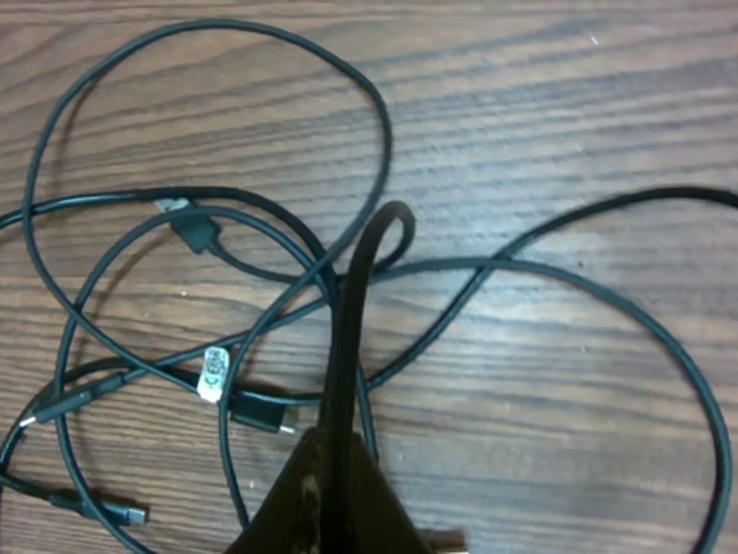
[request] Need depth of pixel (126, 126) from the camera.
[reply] roughly 22.2cm
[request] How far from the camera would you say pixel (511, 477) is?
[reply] roughly 20.6cm
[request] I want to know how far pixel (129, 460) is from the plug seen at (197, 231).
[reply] roughly 10.6cm
